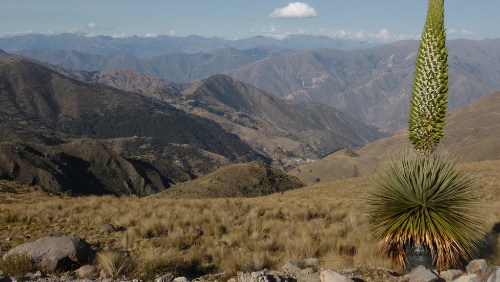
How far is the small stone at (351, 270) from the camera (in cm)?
655.1
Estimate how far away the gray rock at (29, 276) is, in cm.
605.3
